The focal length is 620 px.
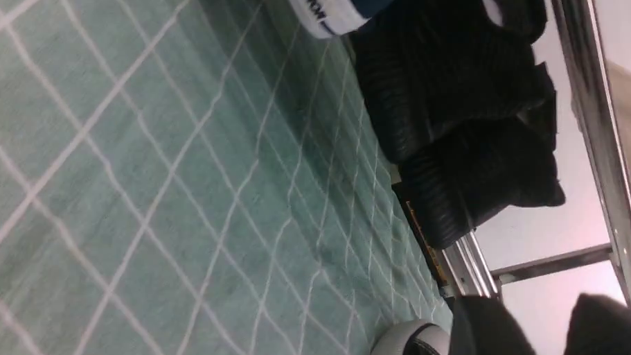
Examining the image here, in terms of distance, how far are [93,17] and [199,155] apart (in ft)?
0.29

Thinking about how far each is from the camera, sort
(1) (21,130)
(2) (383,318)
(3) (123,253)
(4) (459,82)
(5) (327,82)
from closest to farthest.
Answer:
(1) (21,130) → (3) (123,253) → (4) (459,82) → (2) (383,318) → (5) (327,82)

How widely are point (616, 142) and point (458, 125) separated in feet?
0.53

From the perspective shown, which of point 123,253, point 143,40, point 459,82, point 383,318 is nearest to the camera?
point 123,253

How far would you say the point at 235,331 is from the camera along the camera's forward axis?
310 mm

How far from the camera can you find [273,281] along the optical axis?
36.7cm

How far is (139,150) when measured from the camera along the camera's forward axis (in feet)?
0.90

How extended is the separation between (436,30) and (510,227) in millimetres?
656

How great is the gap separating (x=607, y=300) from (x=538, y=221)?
36.07 inches

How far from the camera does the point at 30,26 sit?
229 millimetres

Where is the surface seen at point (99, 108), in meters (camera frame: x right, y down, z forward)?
(-0.089, -0.028, 0.255)

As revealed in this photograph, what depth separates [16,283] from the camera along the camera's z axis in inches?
7.60

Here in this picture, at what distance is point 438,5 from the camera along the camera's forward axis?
41.5 cm

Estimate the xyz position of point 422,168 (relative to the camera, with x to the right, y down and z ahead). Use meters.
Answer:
(0.072, -0.006, 0.428)

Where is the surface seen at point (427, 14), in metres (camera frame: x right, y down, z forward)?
(0.072, -0.105, 0.410)

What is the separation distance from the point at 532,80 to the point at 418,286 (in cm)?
34.0

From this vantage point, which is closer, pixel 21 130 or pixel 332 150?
pixel 21 130

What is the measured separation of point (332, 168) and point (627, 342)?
43.6 cm

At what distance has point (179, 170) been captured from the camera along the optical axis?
0.30 metres

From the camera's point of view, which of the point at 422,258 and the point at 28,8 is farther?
the point at 422,258

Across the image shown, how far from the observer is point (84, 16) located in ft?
0.86

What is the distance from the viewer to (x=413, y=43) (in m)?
0.40

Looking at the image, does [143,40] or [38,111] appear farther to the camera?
[143,40]
